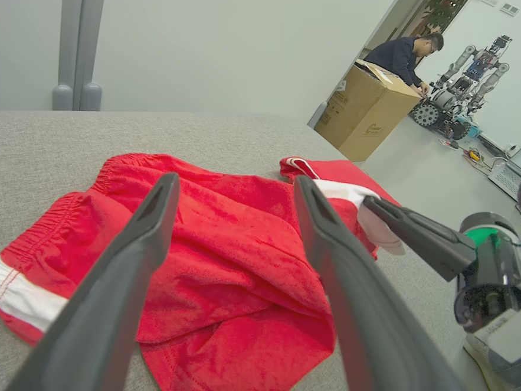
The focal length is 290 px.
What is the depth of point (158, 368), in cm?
18.3
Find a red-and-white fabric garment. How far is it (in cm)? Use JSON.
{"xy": [236, 329], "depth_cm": 20.7}
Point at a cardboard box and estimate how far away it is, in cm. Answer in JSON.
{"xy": [367, 108], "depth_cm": 114.7}
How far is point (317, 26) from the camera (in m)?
0.848
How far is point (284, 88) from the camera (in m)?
0.989
